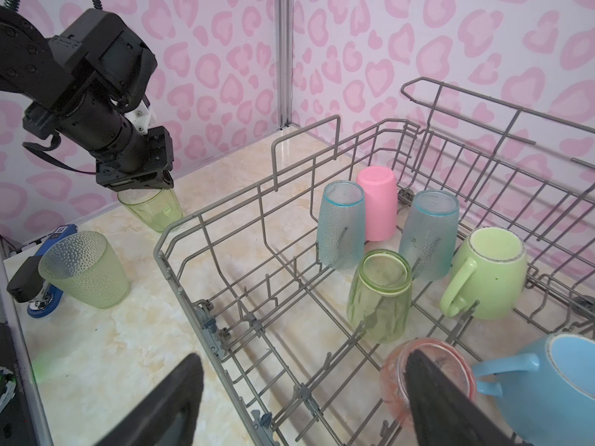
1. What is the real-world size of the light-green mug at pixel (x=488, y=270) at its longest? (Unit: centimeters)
11.7 centimeters
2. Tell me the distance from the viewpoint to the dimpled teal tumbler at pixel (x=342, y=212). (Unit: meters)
0.340 meters
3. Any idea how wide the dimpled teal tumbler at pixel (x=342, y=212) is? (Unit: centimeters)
6.7 centimeters
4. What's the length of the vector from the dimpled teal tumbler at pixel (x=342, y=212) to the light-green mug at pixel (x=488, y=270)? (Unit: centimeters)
18.5 centimeters
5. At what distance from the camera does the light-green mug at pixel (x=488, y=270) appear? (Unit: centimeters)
29.7 centimeters
